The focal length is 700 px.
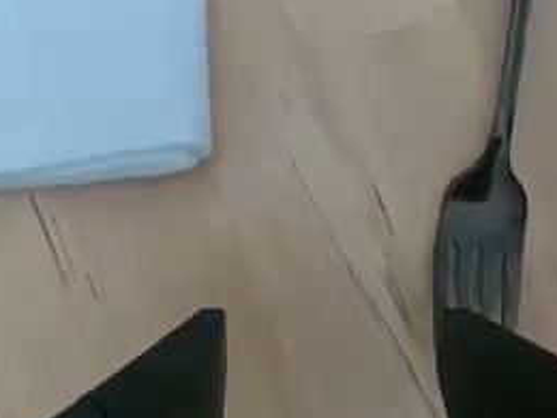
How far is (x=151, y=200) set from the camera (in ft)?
0.68

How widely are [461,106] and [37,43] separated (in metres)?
0.13

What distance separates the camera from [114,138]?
0.21 m

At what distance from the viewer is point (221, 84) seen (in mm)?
211

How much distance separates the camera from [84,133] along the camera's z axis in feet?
0.68

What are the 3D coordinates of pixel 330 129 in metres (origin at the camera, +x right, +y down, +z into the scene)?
(0.016, -0.024, 0.211)

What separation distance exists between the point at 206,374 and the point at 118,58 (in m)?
0.15

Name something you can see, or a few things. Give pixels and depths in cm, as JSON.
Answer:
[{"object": "fork", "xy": [502, 178], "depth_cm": 20.9}]

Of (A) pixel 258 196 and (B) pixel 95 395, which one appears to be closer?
(B) pixel 95 395

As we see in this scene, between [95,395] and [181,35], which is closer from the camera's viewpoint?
[95,395]

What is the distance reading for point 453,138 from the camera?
211mm

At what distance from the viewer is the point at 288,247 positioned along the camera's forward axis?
0.21m

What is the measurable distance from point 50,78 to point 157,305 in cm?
7.6

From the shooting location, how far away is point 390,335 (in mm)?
207

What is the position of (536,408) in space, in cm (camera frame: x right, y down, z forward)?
(2.8, 2.1, 7.5)

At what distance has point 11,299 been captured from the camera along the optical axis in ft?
0.68

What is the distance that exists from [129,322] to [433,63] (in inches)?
4.75
